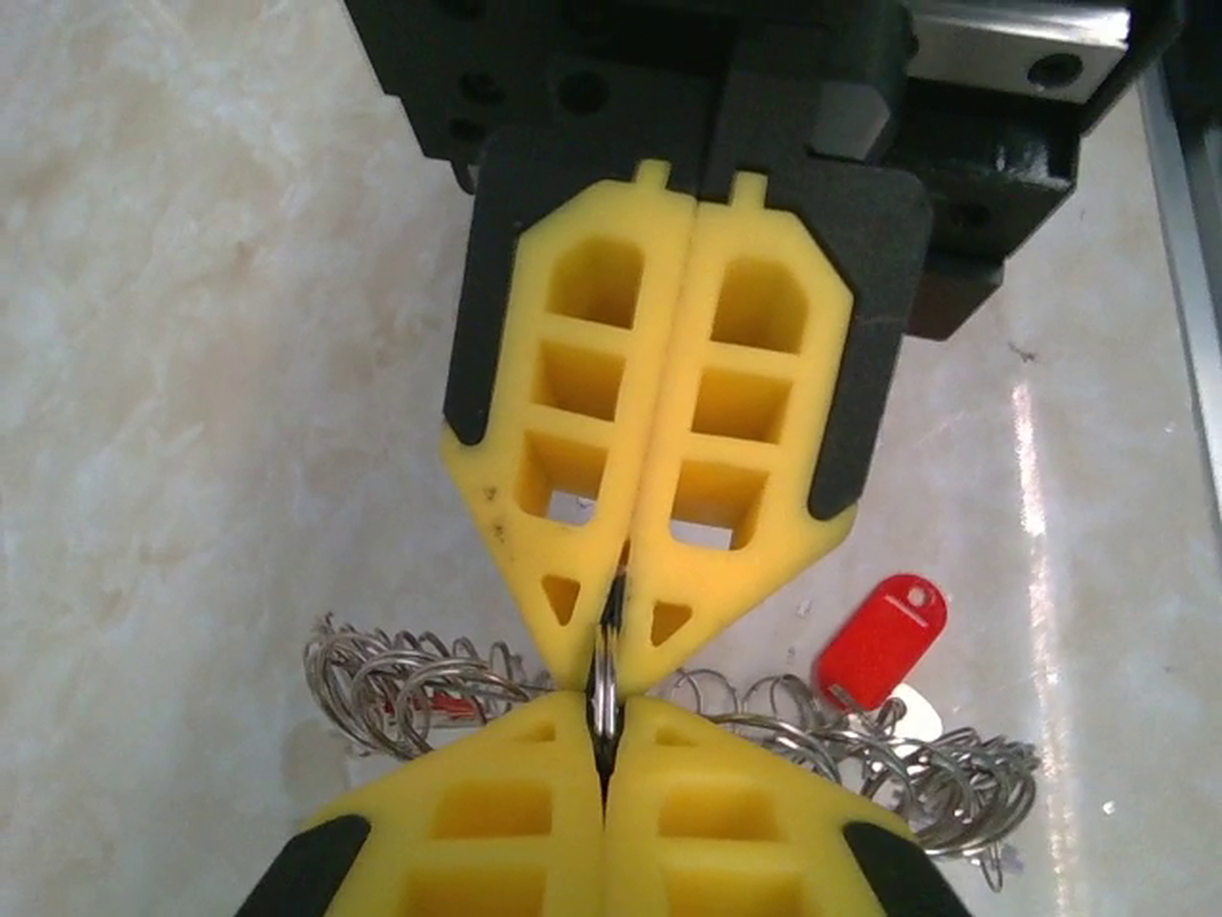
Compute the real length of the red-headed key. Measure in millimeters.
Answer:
~49 millimeters
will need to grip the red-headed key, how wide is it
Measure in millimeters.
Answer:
~23 millimeters
